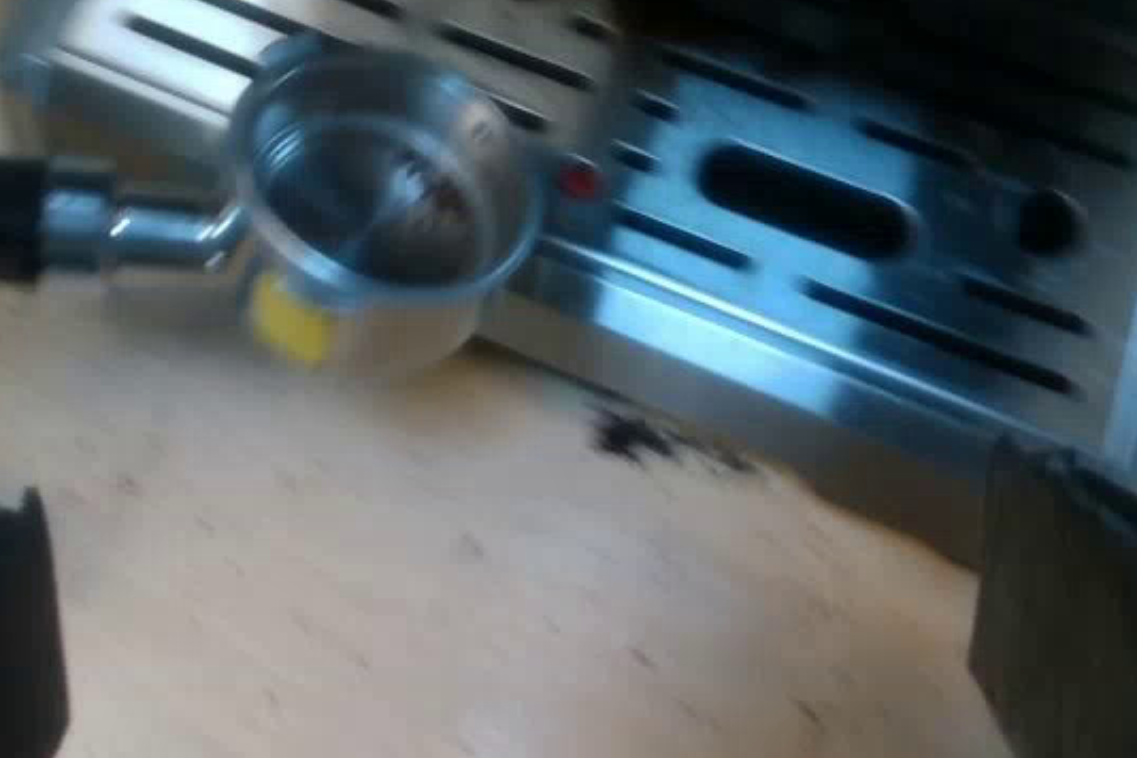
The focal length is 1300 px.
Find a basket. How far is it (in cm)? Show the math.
Pixel: (390, 196)
Endpoints: (385, 50), (385, 373)
Apparent size = 373 − 50 = 323 px
Actual size ≈ 7.9 cm
Distance from the camera = focal length × actual size / apparent size = 1300 × 7.9 / 323 = 31.8 cm
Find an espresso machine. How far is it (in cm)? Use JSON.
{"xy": [816, 209], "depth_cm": 33.0}
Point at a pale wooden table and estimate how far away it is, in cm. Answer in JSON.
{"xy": [431, 612], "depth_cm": 35.0}
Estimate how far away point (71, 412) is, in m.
0.373
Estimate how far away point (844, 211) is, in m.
0.329
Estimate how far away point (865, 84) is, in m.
0.340
